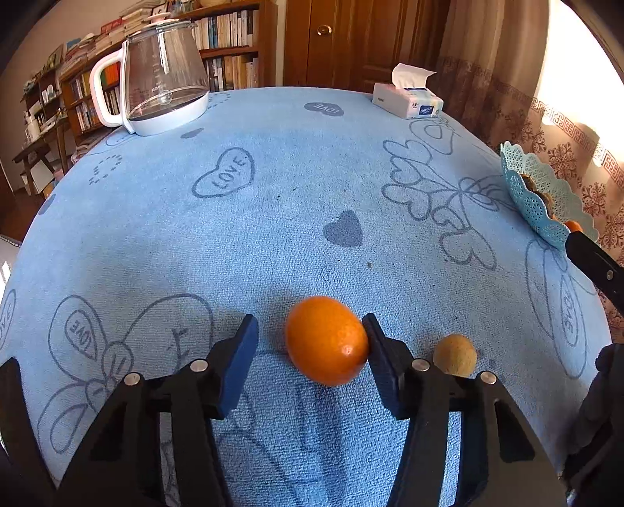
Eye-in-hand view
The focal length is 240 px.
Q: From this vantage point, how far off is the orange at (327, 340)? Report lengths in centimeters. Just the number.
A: 9.4
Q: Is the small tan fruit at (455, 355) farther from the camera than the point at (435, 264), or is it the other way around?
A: point at (435, 264)
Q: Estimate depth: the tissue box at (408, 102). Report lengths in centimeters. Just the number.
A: 33.3
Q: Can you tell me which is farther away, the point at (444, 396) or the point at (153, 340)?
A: point at (153, 340)
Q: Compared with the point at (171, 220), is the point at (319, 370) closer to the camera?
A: yep
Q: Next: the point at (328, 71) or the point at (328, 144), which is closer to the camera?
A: point at (328, 144)
